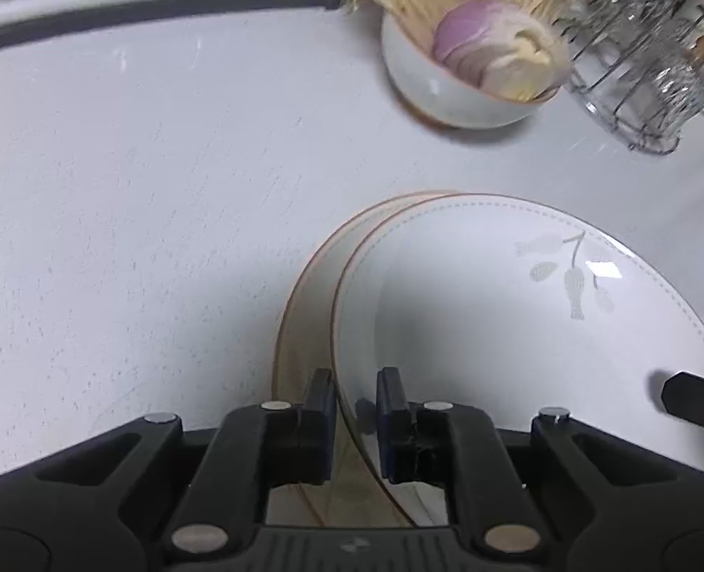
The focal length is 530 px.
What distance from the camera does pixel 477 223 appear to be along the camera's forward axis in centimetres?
21.1

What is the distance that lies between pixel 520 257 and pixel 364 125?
0.142 metres

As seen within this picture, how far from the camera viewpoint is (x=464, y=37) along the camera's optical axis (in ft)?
0.800

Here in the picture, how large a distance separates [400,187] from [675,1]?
29.5 cm

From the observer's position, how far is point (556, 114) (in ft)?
1.275

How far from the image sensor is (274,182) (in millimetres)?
276

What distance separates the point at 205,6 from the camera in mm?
306

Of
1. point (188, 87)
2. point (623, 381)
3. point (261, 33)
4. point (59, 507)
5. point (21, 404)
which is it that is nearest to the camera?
point (59, 507)

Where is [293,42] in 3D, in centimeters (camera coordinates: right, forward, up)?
(-3.9, 32.4, 16.0)

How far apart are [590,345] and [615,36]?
1.021 ft

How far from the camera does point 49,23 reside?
0.257m

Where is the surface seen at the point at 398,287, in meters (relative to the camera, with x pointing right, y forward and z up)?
(0.017, 0.197, -0.001)

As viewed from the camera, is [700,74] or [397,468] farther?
[700,74]

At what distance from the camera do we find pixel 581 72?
0.419 meters

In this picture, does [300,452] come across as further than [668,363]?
No

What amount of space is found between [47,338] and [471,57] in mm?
244

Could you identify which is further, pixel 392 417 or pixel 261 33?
pixel 261 33

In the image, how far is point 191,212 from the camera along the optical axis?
0.253 m

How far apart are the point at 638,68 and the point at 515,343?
0.300 metres

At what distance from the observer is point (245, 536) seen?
6.2 centimetres

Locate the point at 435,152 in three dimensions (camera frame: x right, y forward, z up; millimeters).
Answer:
(52, 323, 83)

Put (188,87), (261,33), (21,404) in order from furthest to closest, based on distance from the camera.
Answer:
(261,33) > (188,87) > (21,404)

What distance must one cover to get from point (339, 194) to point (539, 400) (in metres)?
0.150
